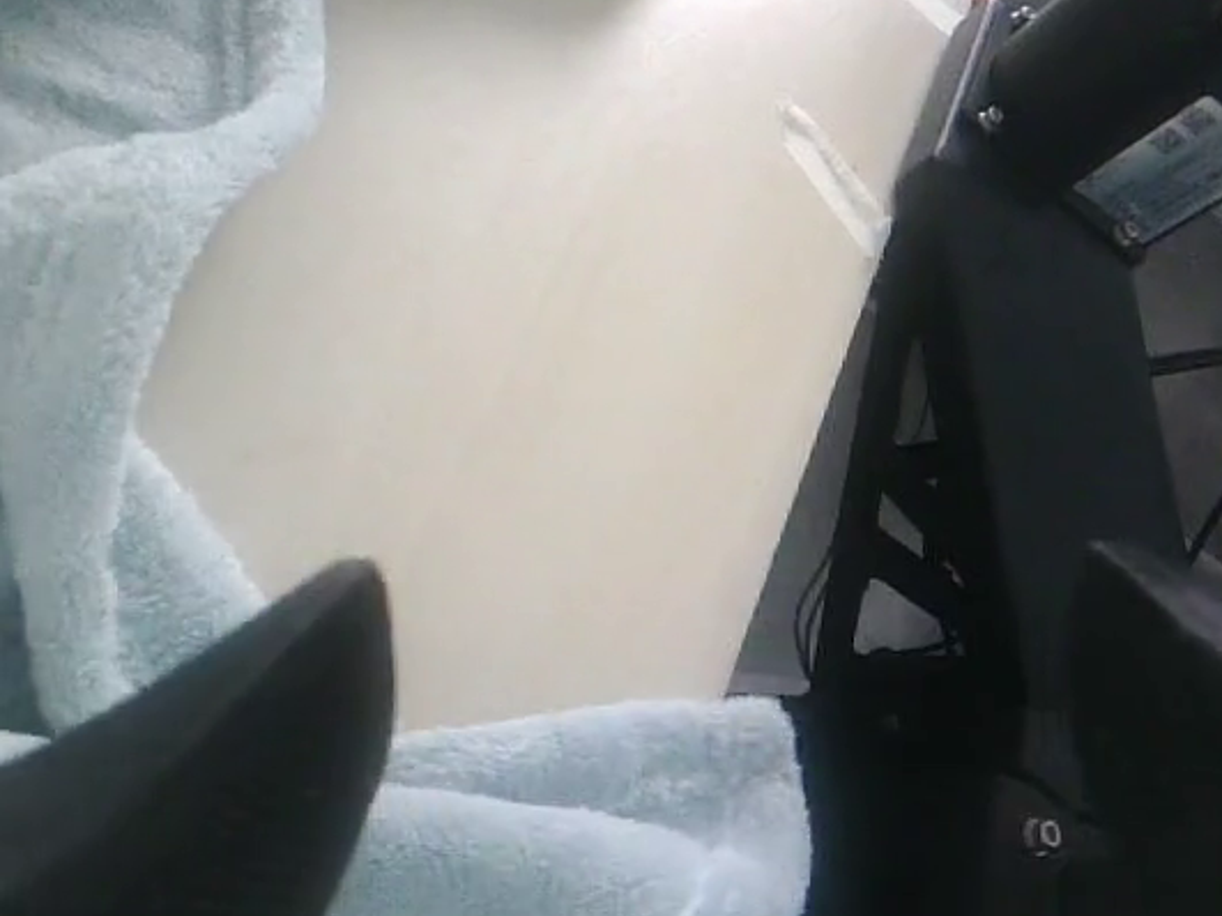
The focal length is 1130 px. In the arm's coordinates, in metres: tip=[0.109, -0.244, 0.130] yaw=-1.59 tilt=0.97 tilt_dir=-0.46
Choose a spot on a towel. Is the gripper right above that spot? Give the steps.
Towel: at (555, 852)
Where the gripper would land: (336, 835)
Error right in the picture: about 0.035 m
Error up in the picture: about -0.004 m
Picture right, in the arm's axes = (cos(yaw), sin(yaw)) = (cos(-1.59), sin(-1.59)) = (-0.019, -1.000)
Picture up, in the arm's axes = (-sin(yaw), cos(yaw)) = (1.000, -0.019)
Move = error right * picture right + error up * picture up = 0.035 * (-0.019, -1.000) + (-0.004) * (1.000, -0.019) = (-0.005, -0.035) m
Target = tip + move = (0.109, -0.244) + (-0.005, -0.035) = (0.104, -0.279) m
Distance to move = sqrt((-0.005)^2 + (-0.035)^2) = 0.035 m
Lined up (within 0.02 m)? 0.035 >= 0.02, so no
